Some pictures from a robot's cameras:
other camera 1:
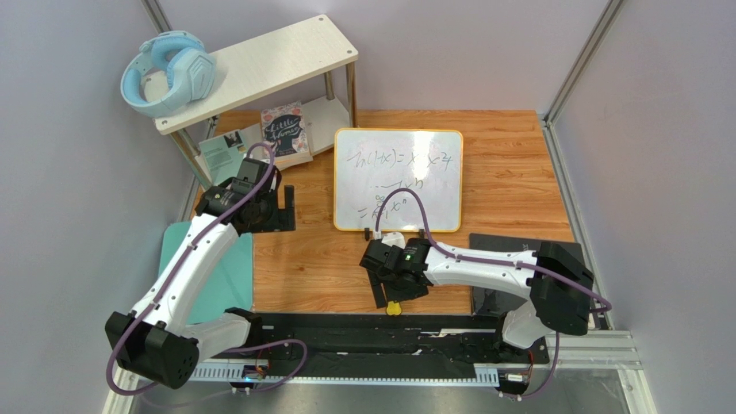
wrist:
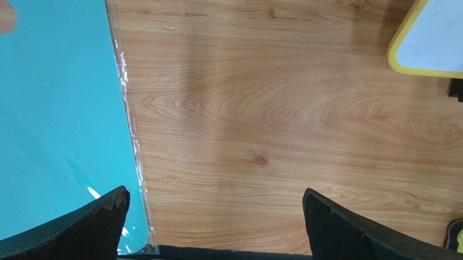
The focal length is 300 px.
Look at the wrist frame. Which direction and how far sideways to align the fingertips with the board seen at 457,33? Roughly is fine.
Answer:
18 centimetres right.
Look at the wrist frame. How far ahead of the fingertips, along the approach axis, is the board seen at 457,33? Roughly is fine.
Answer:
13 centimetres.
